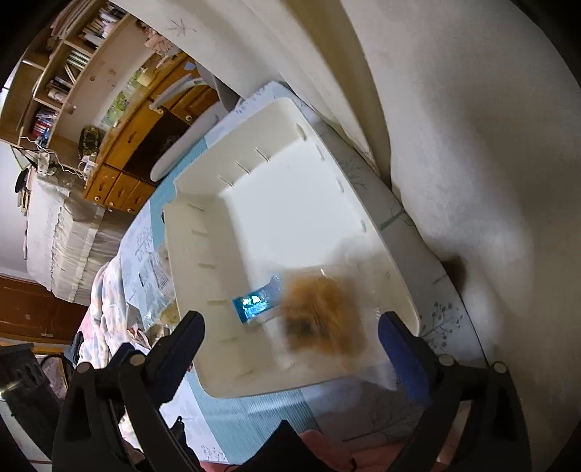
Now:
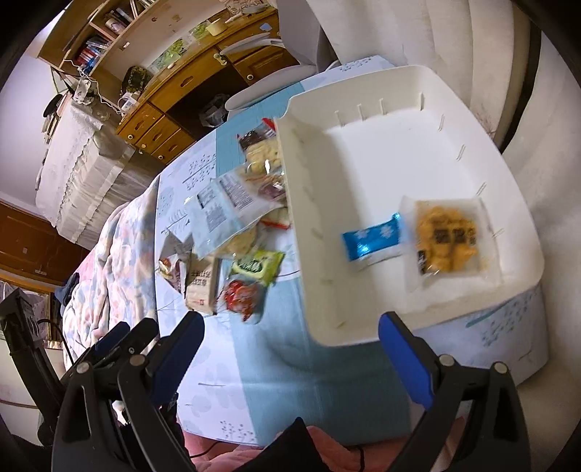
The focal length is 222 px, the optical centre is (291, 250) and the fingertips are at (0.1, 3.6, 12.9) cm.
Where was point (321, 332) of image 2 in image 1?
[215, 386]
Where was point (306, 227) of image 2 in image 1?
[200, 301]
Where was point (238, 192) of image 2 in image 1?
[160, 272]
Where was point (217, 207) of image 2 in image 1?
[150, 286]
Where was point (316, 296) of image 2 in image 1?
[215, 356]
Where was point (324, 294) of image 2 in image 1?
[226, 351]
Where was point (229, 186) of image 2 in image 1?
[155, 267]
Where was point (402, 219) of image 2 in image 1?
[279, 281]
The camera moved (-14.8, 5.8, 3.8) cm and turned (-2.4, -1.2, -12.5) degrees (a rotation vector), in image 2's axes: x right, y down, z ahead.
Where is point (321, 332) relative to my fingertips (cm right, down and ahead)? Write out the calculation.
In image 1: (215, 386)
Lens distortion: too large to triangulate
Estimated depth ≈ 19.3 cm
Right of the camera ≈ 2.8 cm
Down from the camera ≈ 7.6 cm
Offset = (right, down, depth) - fingertips = (2.8, 7.6, 19.3) - (0.1, 3.6, 12.9) = (2.7, 4.0, 6.4) cm
Between the fingers? no
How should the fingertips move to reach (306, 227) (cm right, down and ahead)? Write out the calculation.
In image 1: (200, 301)
Lens distortion: too large to triangulate
Estimated depth ≈ 23.8 cm
Right of the camera = (x - centre x) · depth / focal length = (306 - 291) · 23.8 / 222 = 1.6 cm
Down from the camera = (y - centre y) · depth / focal length = (227 - 250) · 23.8 / 222 = -2.5 cm
Offset = (right, down, depth) - fingertips = (1.6, -2.5, 23.8) - (0.1, 3.6, 12.9) = (1.5, -6.1, 10.9) cm
Between the fingers? no
